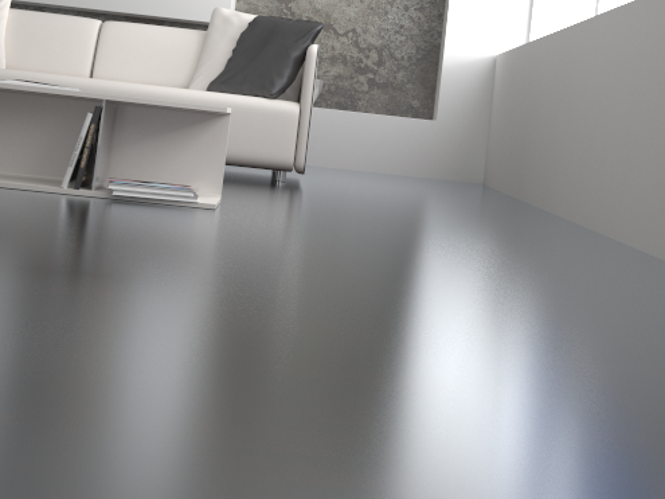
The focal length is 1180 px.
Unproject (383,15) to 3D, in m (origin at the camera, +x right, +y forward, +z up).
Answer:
(0.35, 8.06, 1.61)

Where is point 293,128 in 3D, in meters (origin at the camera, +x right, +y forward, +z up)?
(-0.18, 5.50, 0.56)

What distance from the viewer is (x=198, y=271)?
2.30m

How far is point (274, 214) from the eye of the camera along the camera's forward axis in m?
3.75

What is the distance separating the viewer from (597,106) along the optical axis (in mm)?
4668

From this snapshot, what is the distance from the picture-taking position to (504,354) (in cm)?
176

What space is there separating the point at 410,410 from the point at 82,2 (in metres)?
6.89

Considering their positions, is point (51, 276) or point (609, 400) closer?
point (609, 400)

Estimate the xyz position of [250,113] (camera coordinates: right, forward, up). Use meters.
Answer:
(-0.38, 5.48, 0.63)

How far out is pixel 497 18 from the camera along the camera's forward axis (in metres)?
7.79

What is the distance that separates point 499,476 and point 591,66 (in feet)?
12.9

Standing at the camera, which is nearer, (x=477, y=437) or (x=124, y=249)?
(x=477, y=437)

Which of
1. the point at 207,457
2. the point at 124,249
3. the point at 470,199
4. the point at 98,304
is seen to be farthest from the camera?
the point at 470,199

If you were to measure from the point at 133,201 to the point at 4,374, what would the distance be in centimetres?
238

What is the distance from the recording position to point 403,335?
1833mm

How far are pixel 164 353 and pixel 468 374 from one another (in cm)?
39

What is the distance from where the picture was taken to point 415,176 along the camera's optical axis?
7.90 m

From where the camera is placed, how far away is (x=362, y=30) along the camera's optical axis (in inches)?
318

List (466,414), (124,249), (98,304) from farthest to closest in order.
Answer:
(124,249) → (98,304) → (466,414)

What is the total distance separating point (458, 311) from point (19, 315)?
796 mm

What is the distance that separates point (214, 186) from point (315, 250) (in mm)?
1185

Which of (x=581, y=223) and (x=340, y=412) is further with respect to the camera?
(x=581, y=223)

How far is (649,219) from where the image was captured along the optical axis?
3796mm
